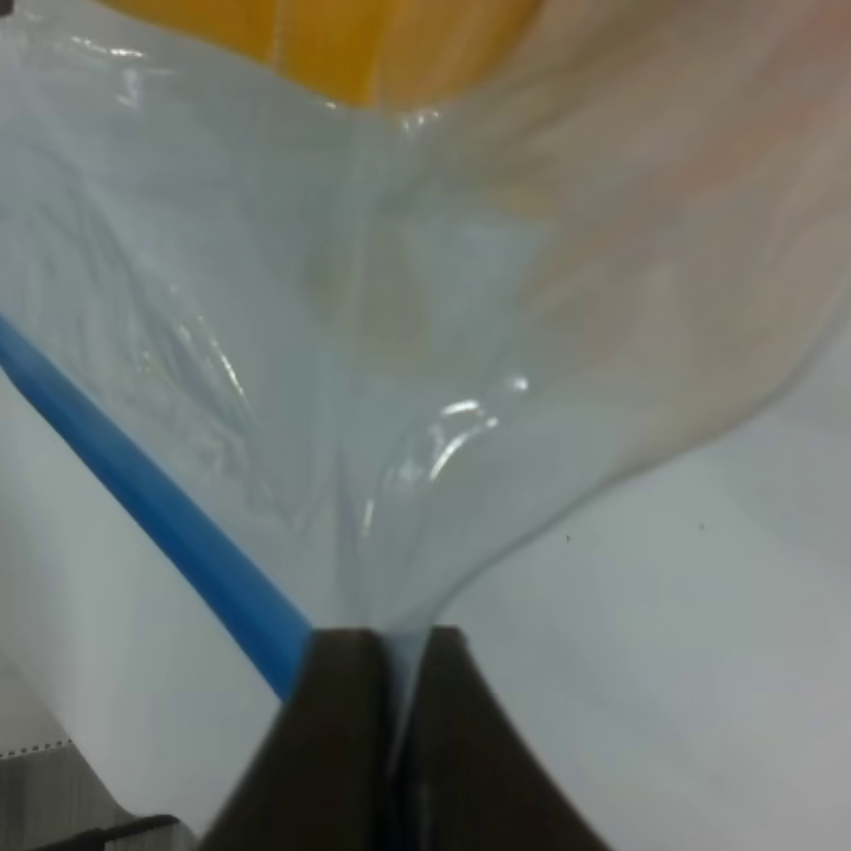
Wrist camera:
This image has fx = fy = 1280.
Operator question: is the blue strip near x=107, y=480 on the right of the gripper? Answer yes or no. No.
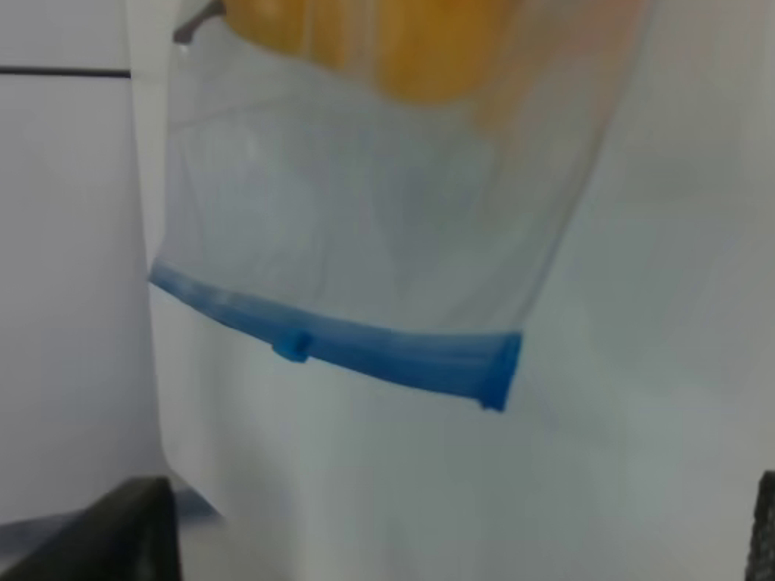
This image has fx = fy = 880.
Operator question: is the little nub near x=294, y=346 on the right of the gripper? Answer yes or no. No.
